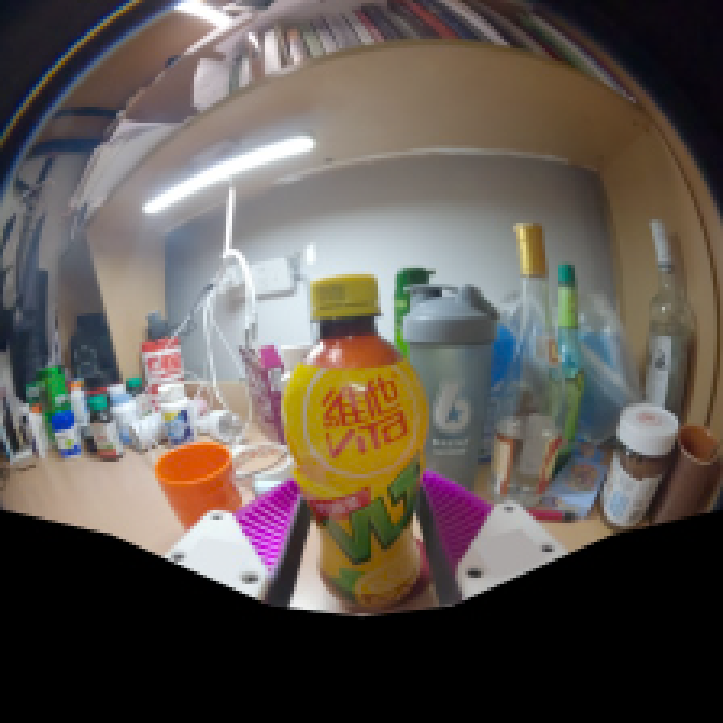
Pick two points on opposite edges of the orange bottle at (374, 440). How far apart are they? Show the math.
Actual span ~ 5.0 cm
Edge pixels: (291, 452), (425, 433)
Span in the image = sqrt((425 - 291)**2 + (452 - 433)**2) = 135 px
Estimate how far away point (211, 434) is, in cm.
44.0
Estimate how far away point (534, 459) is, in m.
0.209
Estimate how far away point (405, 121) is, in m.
0.260
